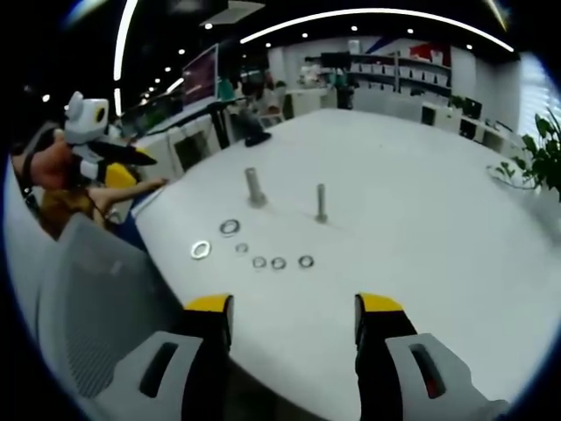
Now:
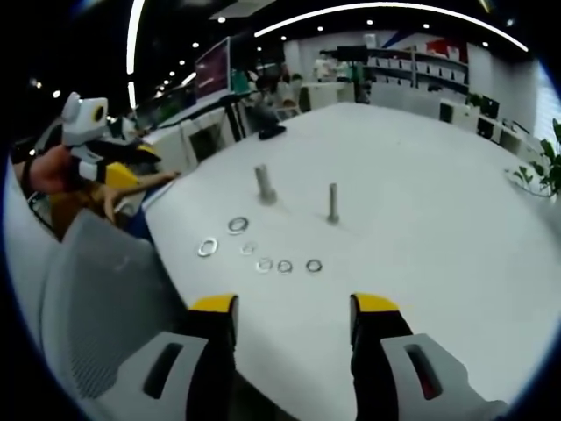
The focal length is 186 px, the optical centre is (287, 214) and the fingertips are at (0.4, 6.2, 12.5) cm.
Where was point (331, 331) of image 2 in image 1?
[326, 327]
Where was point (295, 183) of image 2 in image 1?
[284, 186]
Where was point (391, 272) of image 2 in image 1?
[380, 266]
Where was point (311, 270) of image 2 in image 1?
[304, 265]
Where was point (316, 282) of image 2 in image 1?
[309, 278]
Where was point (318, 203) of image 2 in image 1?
[307, 203]
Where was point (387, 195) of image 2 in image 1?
[372, 194]
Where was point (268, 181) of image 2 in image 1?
[258, 184]
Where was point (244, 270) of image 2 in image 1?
[238, 270]
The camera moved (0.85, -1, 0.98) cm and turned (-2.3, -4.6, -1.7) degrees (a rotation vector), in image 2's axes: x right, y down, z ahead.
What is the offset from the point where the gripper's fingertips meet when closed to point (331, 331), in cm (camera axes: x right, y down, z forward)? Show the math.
Match in image 1: (326, 327)
Lens distortion: too large to triangulate
Estimated depth ≈ 15.1 cm
Right of the camera ≈ 4.3 cm
Down from the camera ≈ 11.3 cm
Offset = (right, down, depth) − fingertips = (4.3, 11.3, 15.1) − (0.4, 6.2, 12.5) = (3.9, 5.1, 2.6) cm
Between the fingers? no
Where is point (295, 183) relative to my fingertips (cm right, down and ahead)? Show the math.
Match in image 1: (284, 186)
Lens distortion: small
With the camera's turn undone = (284, 186) rotated by (2.3, 4.6, 1.7) degrees = (300, 178)
Shift in x = 300 − 295 = 5 px, too small to triangulate
Estimated depth ≈ 34.6 cm
Right of the camera = (x − centre x) × depth ÷ focal length = (295 − 287) × 34.6 ÷ 186 = 1.5 cm
Down from the camera = (y − centre y) × depth ÷ focal length = (183 − 214) × 34.6 ÷ 186 = -5.8 cm
Offset = (right, down, depth) − fingertips = (1.5, -5.8, 34.6) − (0.4, 6.2, 12.5) = (1.1, -12.0, 22.1) cm
Between the fingers? no
